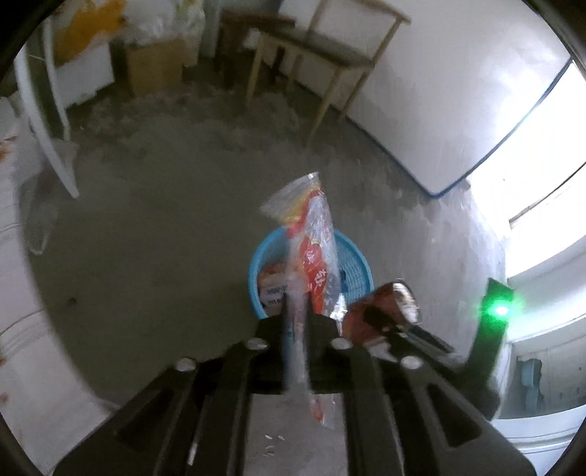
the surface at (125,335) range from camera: 0.436 metres
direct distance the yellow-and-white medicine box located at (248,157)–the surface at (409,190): No yellow-and-white medicine box visible
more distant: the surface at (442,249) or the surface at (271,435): The surface at (442,249)
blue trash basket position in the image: (353,256)
